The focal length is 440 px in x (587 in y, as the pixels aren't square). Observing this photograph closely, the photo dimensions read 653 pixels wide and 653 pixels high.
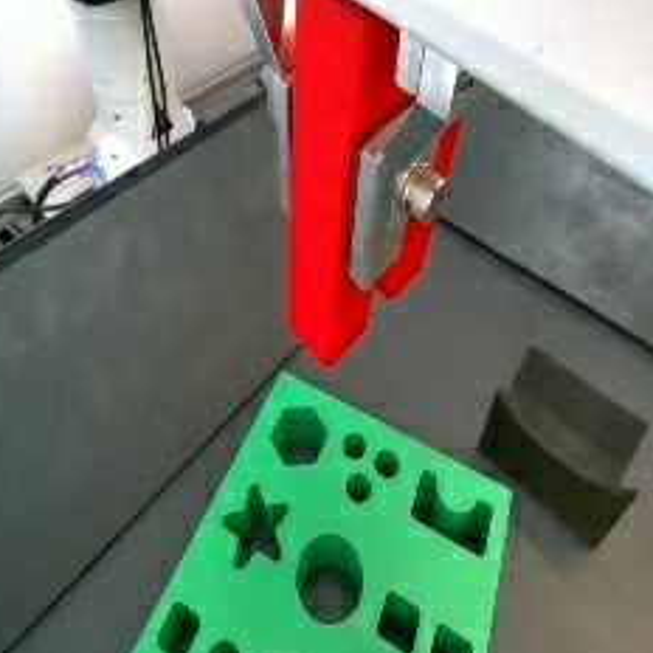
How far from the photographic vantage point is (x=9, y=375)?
1.205 ft

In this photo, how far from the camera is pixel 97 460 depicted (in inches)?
15.83

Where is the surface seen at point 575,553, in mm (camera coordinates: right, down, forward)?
(227, 155, 411)

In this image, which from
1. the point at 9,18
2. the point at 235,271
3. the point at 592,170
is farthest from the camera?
the point at 9,18

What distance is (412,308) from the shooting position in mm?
574

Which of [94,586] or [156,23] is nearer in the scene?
[94,586]

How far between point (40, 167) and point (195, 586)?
0.649 m

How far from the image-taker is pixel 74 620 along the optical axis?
0.375 metres

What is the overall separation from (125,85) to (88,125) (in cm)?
34.8

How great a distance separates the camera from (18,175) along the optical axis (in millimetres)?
741

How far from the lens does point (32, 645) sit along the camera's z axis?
14.35 inches

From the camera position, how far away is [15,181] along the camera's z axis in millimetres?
742

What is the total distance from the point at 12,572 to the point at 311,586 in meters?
0.253

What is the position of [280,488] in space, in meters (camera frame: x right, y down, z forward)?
(-0.041, 0.106, 0.387)

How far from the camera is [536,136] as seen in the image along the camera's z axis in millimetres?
604

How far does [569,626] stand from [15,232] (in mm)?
827

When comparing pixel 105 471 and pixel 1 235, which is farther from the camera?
pixel 1 235

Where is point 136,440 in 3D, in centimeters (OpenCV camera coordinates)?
(-18.5, 8.3, 42.2)

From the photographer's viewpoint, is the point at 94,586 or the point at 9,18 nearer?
the point at 94,586

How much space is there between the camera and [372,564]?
354 mm

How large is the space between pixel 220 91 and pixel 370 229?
0.939 metres

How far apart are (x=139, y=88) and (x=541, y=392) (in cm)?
55.0

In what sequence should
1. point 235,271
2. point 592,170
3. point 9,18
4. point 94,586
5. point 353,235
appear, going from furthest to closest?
point 9,18 > point 592,170 > point 235,271 > point 94,586 > point 353,235
